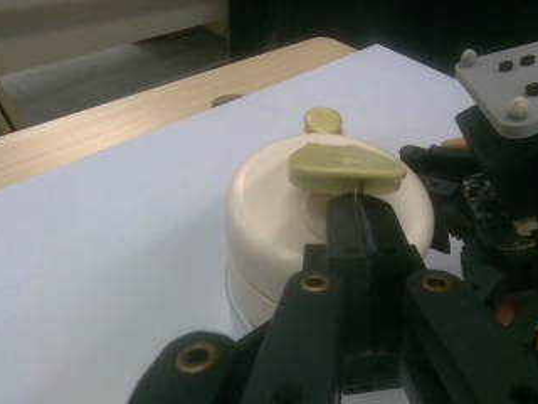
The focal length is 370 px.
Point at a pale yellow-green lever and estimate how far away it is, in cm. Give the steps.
Pixel: (333, 169)
Opposite edges: (289, 167), (405, 172)
Span in the image = √((405 − 289)² + (172 − 167)²) = 116 px
True span ≈ 3.1 cm
Depth = focal length × true span ÷ span in the image = 370 × 3.1 ÷ 116 = 9.9 cm
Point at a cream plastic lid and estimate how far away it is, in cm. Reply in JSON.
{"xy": [273, 211], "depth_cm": 10.9}
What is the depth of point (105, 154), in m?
0.305
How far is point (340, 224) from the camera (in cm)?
8.8
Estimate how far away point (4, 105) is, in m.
1.162
